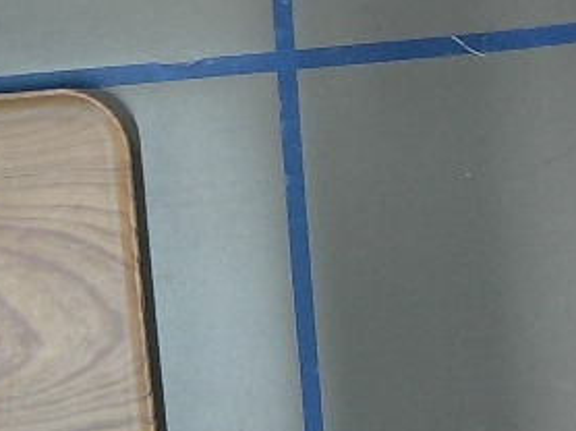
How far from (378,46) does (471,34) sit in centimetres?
4.7

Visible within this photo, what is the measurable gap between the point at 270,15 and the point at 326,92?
4.8cm

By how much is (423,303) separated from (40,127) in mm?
216

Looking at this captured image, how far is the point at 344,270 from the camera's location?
19.70 inches

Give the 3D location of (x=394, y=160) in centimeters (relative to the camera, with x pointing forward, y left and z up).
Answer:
(49.1, -5.4, 2.8)

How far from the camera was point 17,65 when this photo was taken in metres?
0.476

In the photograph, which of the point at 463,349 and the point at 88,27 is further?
the point at 463,349

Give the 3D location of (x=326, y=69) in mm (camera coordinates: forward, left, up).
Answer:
(482, -19, 74)

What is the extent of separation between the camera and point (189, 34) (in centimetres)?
47.6

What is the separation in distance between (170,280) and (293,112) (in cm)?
10.7

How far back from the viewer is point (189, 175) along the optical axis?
0.489 meters

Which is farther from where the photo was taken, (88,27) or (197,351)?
(197,351)

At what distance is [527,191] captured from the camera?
496 millimetres

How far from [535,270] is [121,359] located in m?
0.219

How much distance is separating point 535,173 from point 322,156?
0.356 ft

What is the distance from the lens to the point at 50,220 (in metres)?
0.489

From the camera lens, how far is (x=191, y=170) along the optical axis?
48.9 centimetres

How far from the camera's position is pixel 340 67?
0.482 m

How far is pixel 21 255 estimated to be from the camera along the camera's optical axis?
49.2 cm

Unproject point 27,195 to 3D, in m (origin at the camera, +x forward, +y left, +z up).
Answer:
(0.487, 0.133, 0.010)
